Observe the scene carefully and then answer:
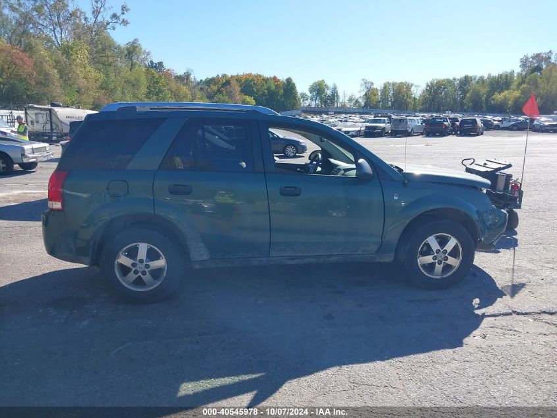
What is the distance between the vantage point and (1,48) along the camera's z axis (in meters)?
45.6

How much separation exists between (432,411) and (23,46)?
66.1 meters

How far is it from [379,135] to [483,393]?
41623 millimetres

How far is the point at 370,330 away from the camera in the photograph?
14.5 feet

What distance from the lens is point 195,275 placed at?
588 cm

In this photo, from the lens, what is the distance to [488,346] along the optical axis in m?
4.13

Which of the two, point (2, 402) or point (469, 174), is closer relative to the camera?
point (2, 402)

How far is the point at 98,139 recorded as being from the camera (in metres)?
4.97

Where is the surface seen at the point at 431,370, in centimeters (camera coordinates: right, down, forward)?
(118, 125, 374)

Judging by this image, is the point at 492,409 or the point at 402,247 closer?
the point at 492,409

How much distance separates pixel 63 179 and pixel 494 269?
5272 millimetres

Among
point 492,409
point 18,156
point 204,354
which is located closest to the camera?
point 492,409

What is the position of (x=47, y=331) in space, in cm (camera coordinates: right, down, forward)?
(-208, 111, 435)

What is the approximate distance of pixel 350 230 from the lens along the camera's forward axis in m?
5.15

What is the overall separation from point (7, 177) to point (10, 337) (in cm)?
1169

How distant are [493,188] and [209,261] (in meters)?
5.14

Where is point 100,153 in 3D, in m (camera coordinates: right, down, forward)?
(-1.82, -0.57, 4.93)

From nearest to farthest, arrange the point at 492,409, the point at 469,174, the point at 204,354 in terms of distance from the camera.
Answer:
the point at 492,409
the point at 204,354
the point at 469,174

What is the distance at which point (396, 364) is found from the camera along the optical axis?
3.84 m

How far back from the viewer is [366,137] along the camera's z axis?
142 ft

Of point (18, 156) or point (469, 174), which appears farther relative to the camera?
point (18, 156)

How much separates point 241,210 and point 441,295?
7.78 feet

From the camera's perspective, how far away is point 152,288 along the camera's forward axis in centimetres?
491
